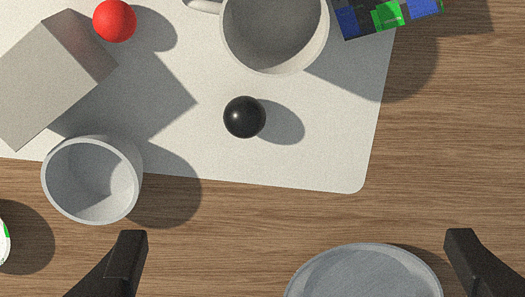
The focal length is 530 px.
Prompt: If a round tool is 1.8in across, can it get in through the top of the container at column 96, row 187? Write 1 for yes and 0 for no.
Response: 1

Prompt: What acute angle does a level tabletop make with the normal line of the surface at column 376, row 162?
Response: 90°

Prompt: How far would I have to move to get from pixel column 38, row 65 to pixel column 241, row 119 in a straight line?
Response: 7.3in

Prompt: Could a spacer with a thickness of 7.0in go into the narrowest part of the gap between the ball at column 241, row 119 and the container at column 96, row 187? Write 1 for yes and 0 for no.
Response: 0

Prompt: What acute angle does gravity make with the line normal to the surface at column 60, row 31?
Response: 90°

